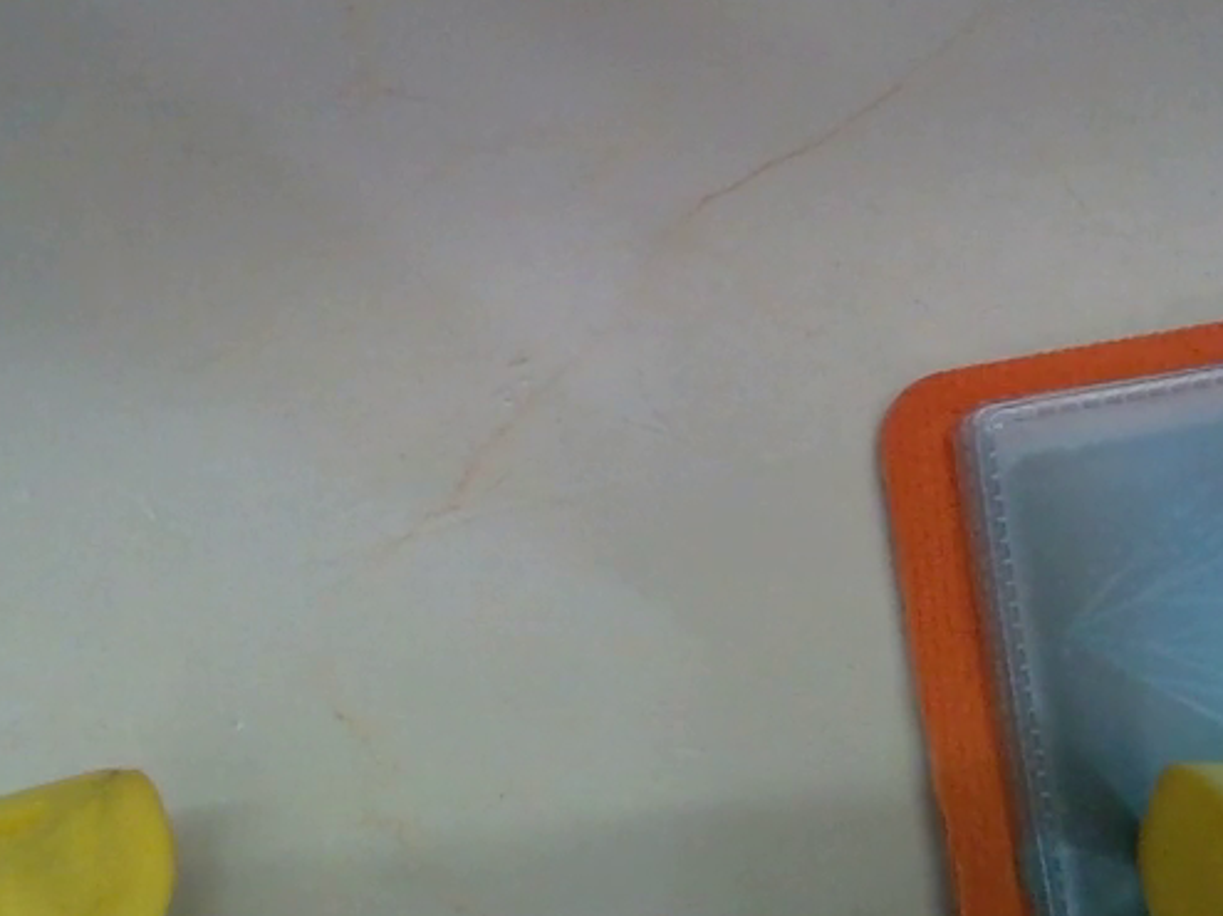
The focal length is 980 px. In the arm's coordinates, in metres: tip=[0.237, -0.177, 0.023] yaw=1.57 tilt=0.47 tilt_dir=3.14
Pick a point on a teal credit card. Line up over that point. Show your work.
Teal credit card: pixel (1204, 538)
Where the gripper would land: (651, 791)
Error right in the image ≈ 0.056 m
Error up in the image ≈ 0.026 m
Image right, in the arm's axes = (cos(yaw), sin(yaw)) = (cos(1.57), sin(1.57)) = (0.001, 1.000)
Image up, in the arm's axes = (-sin(yaw), cos(yaw)) = (-1.000, 0.001)
Move = error right × image right + error up × image up = 0.056 × (0.001, 1.000) + 0.026 × (-1.000, 0.001) = (-0.026, 0.056) m
New position = tip + move = (0.237, -0.177) + (-0.026, 0.056) = (0.211, -0.121) m
Distance to move = √((-0.026)² + 0.056²) = 0.062 m
Lined up to begin with (within 0.02 m)? 0.062 ≥ 0.02, so no
